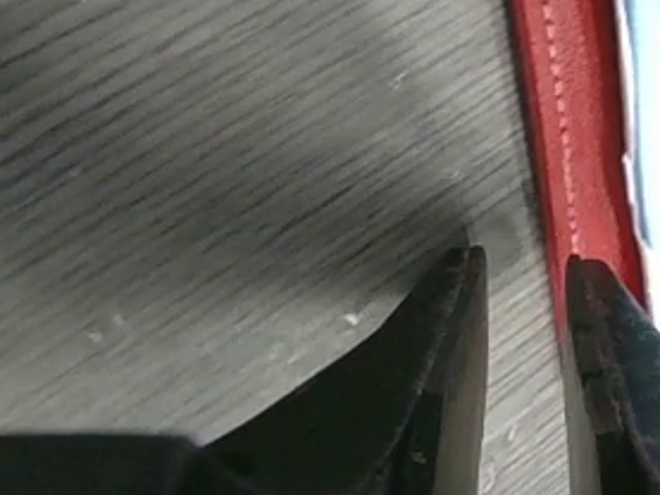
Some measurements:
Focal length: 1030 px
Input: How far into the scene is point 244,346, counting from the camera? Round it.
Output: approx. 6 in
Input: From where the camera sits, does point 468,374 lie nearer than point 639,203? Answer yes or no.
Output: yes
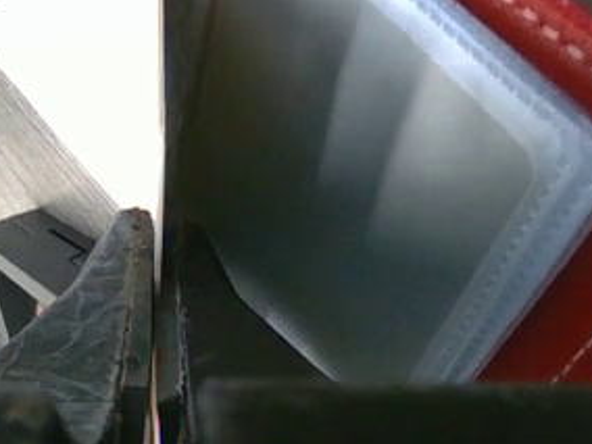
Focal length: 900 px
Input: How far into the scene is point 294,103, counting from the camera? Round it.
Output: approx. 5 in
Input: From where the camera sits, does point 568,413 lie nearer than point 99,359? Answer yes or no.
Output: yes
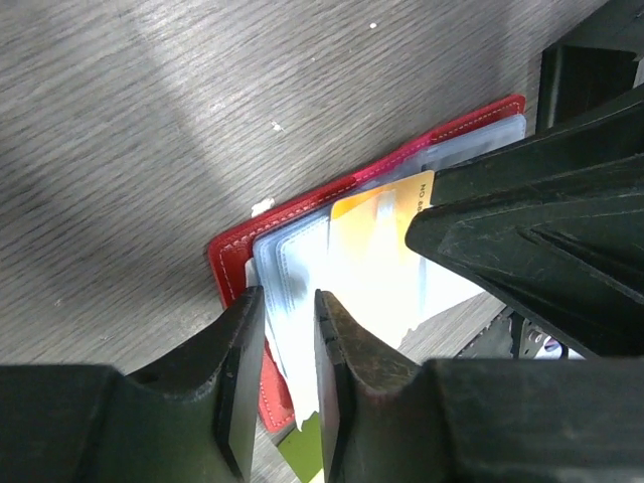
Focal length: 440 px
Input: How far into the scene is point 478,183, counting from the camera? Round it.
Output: approx. 7 in
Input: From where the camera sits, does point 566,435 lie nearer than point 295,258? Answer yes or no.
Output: yes
